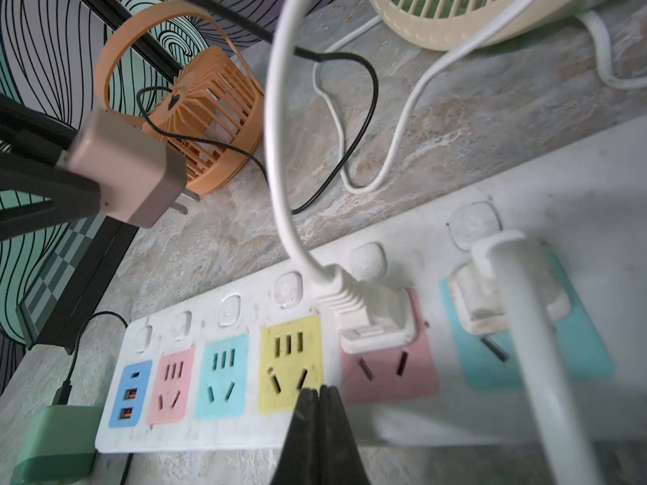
sideways alignment to the green plug block seen at (x=52, y=443) - Left 20 cm
sideways alignment to the yellow socket seen at (x=289, y=362) - Left 1 cm
axial distance tip to the yellow socket seen at (x=289, y=362) - 3 cm
forward fingertip travel left to the green plug block seen at (x=52, y=443) - 6 cm
